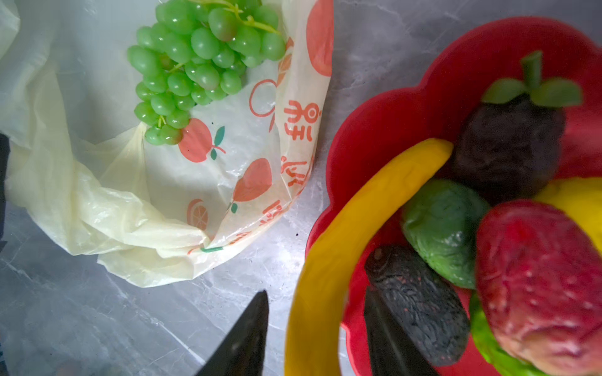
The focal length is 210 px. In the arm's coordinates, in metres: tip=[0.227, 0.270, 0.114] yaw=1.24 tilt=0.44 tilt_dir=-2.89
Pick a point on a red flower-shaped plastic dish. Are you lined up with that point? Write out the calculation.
Red flower-shaped plastic dish: at (404, 116)
Going straight down, the gripper lands at: (311, 304)
Error right in the image ≈ 0.046 m
Error up in the image ≈ 0.088 m
Image right, in the arm's axes = (cos(yaw), sin(yaw)) = (cos(1.24), sin(1.24)) = (0.325, 0.946)
Image up, in the arm's axes = (-sin(yaw), cos(yaw)) = (-0.946, 0.325)
Move = error right * image right + error up * image up = 0.046 * (0.325, 0.946) + 0.088 * (-0.946, 0.325) = (-0.068, 0.072) m
Target = tip + move = (0.227, 0.270) + (-0.068, 0.072) = (0.159, 0.342) m
Length of the move = sqrt((-0.068)^2 + 0.072^2) = 0.099 m
Lined up (within 0.02 m)? 0.099 >= 0.02, so no
